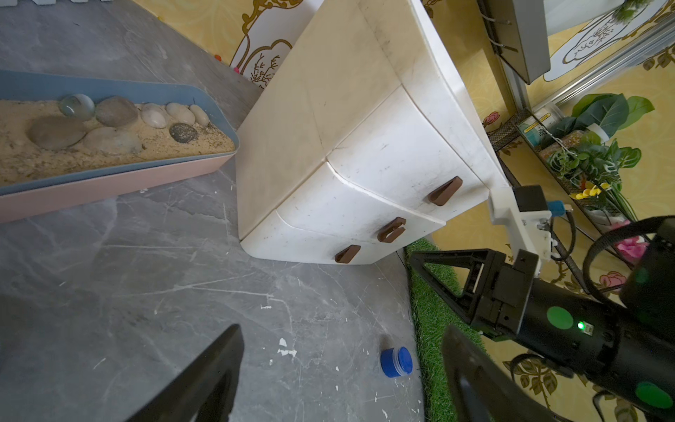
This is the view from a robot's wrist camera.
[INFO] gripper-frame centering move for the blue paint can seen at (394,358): right by 0.08 m / down by 0.24 m
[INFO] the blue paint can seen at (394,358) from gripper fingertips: 0.29 m
